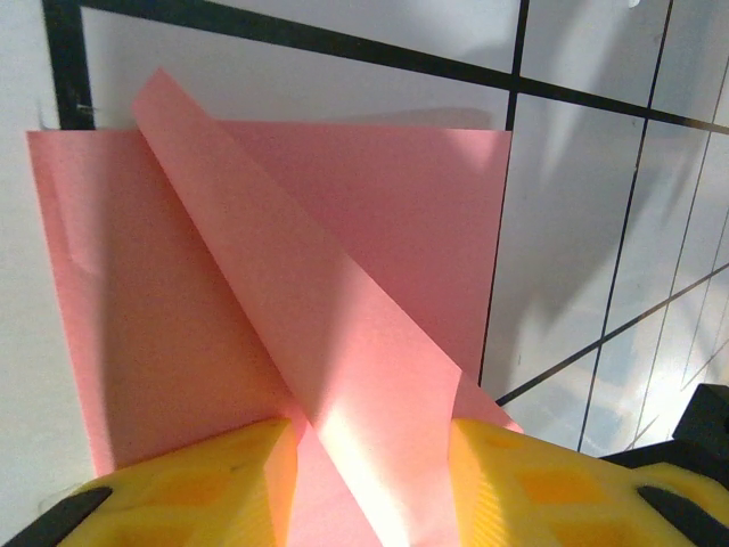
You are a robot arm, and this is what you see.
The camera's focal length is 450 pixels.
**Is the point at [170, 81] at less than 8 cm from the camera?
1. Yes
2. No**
1. Yes

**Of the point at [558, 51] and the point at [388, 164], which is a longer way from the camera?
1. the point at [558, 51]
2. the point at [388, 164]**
1. the point at [558, 51]

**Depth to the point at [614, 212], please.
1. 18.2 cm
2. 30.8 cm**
1. 18.2 cm

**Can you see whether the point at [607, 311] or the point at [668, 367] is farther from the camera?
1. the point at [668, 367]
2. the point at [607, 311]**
1. the point at [668, 367]

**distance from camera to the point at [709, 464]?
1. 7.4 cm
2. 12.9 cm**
2. 12.9 cm

